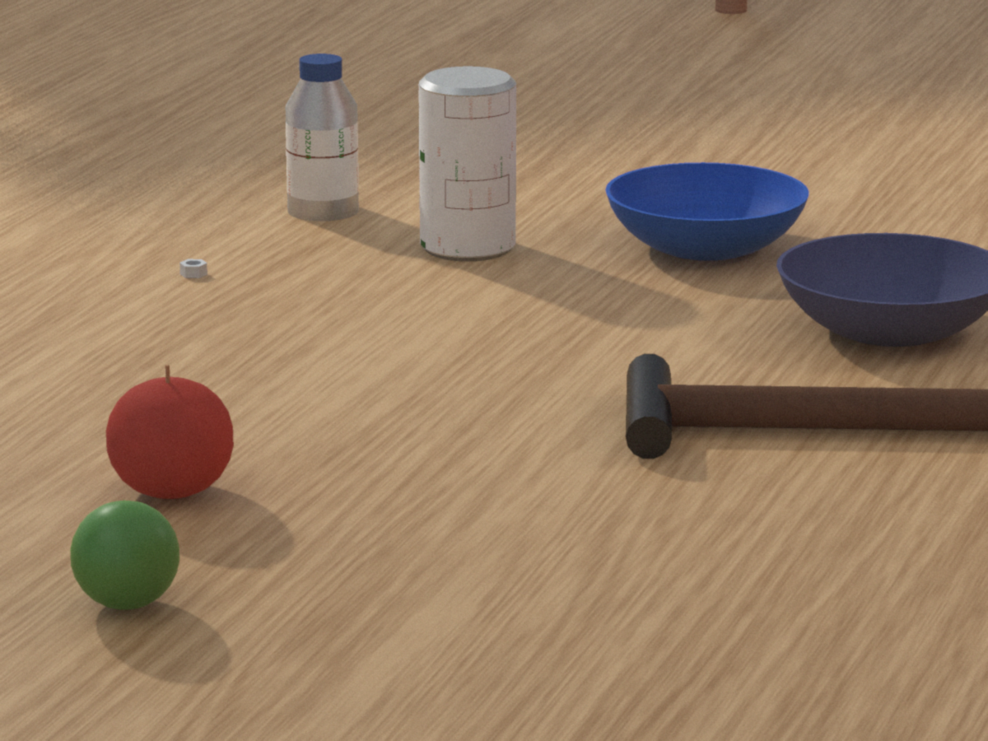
Could you estimate how far the nut at <193, 268> is from the camera (feet)? Answer in a sentence.
The image puts the nut at <193, 268> at a depth of 7.6 ft.
Give me the depth of the hammer at <785, 407>. Answer in feet. Answer in a sentence.
Relative to the camera, the hammer at <785, 407> sits at a depth of 6.7 ft.
Give the 3D distance separating the nut at <193, 268> and the hammer at <785, 407>. Answer in feet. Answer in a sentence.
The hammer at <785, 407> lies at a distance from the nut at <193, 268> of about 1.6 ft.
what depth is the surface at <329, 56> at
Answer in feet. Answer in a sentence.
The surface at <329, 56> sits 8.0 ft from the camera.
What's the range from the camera to the bowl at <888, 280> (feet)? Answer in a sentence.
The image puts the bowl at <888, 280> at a depth of 7.4 ft.
